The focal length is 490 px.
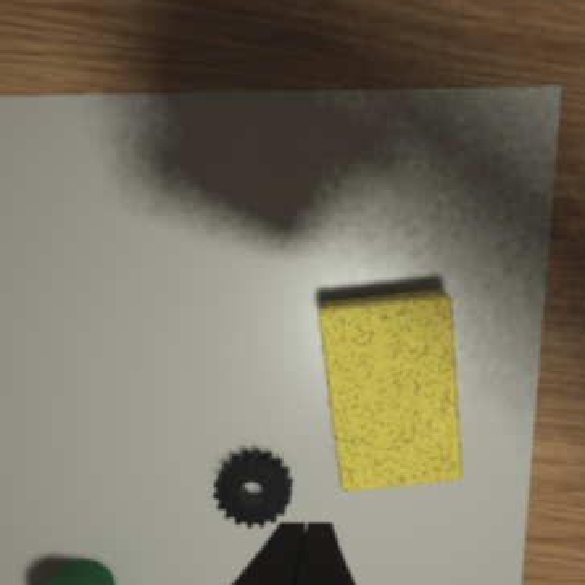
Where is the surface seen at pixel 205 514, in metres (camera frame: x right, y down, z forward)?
(-0.057, 0.148, 0.320)

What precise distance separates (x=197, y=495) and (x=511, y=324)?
0.227 m

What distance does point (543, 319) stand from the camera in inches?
10.94

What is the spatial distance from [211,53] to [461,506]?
1.009 feet

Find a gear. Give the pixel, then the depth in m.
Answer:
(247, 500), 0.304 m

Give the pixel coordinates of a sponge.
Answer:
(392, 387)

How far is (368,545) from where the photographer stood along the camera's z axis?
0.312 meters

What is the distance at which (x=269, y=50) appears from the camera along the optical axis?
0.272 metres

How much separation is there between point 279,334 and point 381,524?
5.72 inches

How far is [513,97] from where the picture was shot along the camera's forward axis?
26.0cm

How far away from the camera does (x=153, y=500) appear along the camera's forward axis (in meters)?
0.322

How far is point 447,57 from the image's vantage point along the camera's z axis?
26.2 centimetres

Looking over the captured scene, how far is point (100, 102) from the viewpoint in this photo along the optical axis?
0.284 meters

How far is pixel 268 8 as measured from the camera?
26.9 cm

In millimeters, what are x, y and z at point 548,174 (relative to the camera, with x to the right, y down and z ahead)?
(143, -65, 263)
